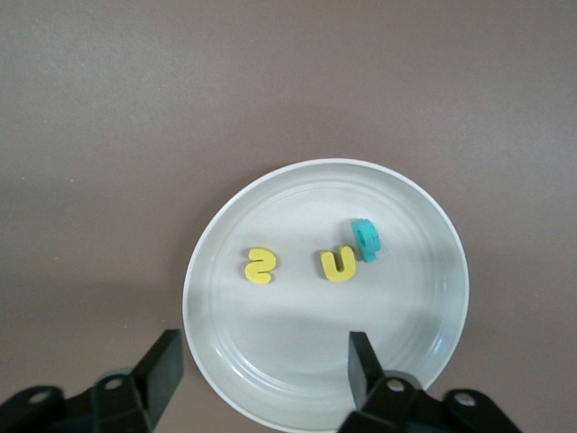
Prompt: distance from camera to pixel column 87, row 240?
Response: around 24.2 centimetres

Prompt: Pixel column 215, row 93 closer than 60 centimetres to the lens?
Response: yep

Prompt: Camera distance of pixel column 144, row 59?
Response: around 23.0 centimetres

Prompt: Range to pixel column 169, row 267?
Response: around 25.0 centimetres

Prompt: Depth of pixel column 129, row 72 from the viewer?
Response: around 23.1 centimetres

Prompt: i need the depth for pixel column 290, row 32
Response: around 23.6 centimetres

